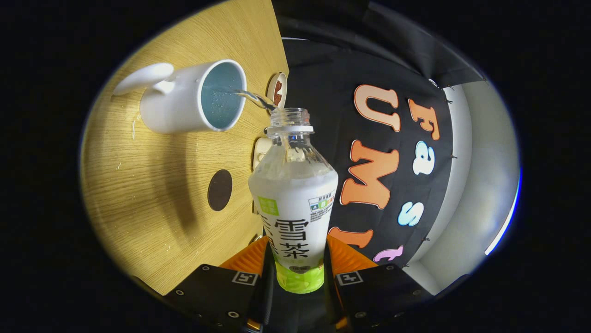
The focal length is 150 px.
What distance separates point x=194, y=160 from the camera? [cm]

roughly 22.7cm

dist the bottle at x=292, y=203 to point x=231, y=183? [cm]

roughly 36.6cm

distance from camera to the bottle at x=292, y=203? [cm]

roughly 7.9cm

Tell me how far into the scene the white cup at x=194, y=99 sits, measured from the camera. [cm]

roughly 9.1cm

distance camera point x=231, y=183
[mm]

roughly 392mm

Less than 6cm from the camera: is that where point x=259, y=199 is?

no

